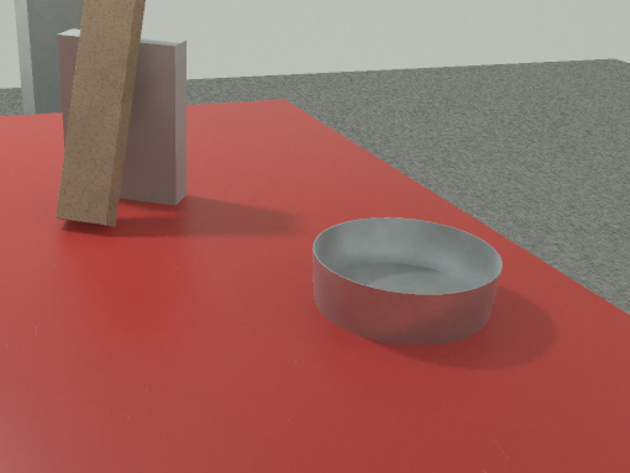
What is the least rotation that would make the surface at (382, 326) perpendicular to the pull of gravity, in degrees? 84 deg
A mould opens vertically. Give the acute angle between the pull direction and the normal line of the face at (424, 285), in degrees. 0 deg
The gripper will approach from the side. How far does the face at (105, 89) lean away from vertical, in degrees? 25 deg
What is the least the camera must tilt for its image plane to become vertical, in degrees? 23 deg
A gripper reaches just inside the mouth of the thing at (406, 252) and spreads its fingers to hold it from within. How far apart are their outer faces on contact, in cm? 14 cm
